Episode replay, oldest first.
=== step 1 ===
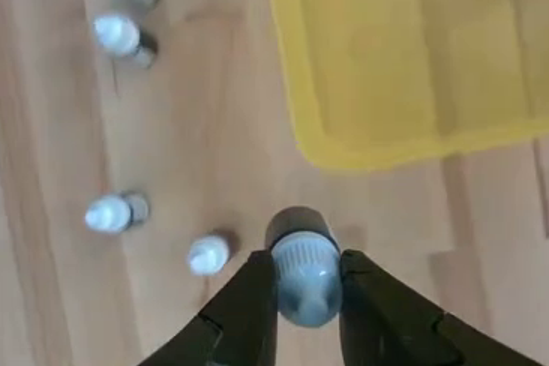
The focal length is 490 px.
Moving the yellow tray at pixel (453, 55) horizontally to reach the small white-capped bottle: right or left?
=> left
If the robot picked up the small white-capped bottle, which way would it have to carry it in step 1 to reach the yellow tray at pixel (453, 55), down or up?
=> up
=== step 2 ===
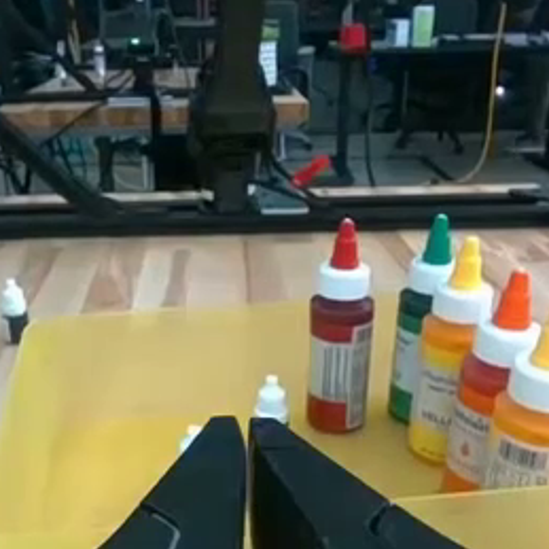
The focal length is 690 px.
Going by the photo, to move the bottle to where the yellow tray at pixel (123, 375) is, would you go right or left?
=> left
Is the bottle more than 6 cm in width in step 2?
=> no
